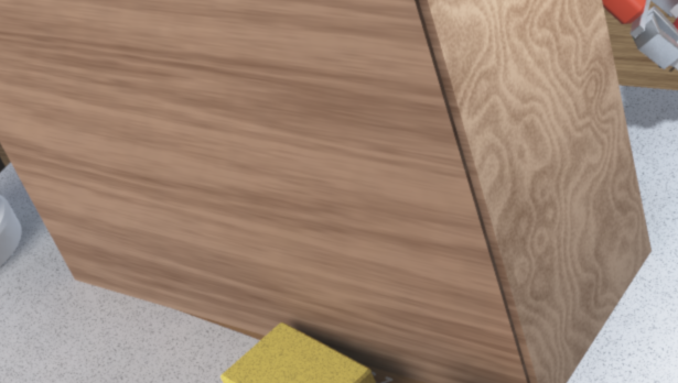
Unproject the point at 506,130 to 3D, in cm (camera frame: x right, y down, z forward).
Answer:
(10.7, -3.9, 86.4)

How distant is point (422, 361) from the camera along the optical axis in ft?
3.336

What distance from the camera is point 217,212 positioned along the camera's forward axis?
104.6cm

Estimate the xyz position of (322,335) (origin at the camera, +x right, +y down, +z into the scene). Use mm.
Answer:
(-13, 115, 1077)

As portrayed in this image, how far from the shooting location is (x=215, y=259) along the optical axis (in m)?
1.095

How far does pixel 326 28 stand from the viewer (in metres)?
0.830

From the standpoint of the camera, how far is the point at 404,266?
3.116 feet

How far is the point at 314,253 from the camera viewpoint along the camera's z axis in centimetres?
100.5

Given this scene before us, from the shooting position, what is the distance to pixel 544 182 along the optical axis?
0.915 meters

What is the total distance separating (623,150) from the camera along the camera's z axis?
1.005 meters

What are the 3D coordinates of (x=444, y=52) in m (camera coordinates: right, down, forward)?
(0.062, -0.082, 0.792)

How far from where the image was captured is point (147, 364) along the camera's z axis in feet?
3.760
